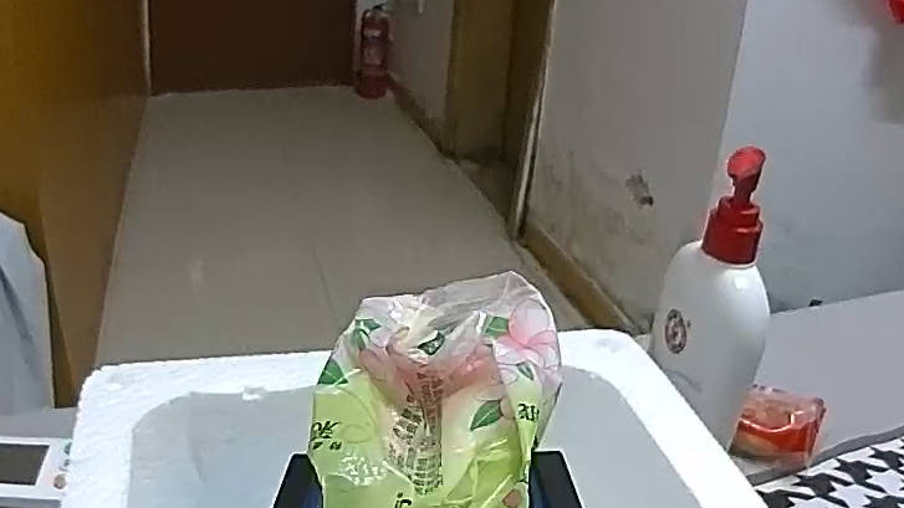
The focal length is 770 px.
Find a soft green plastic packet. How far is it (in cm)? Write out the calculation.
Location: (434, 396)
Opposite edges: (323, 490), (526, 490)
Apparent size = 526 - 323 = 203 px
Real size ≈ 3.0 cm
Distance from the camera = focal length · real size / apparent size = 770 · 3.0 / 203 = 11.4 cm
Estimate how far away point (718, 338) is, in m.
0.343
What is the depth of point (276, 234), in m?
2.363
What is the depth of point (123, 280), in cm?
205.9
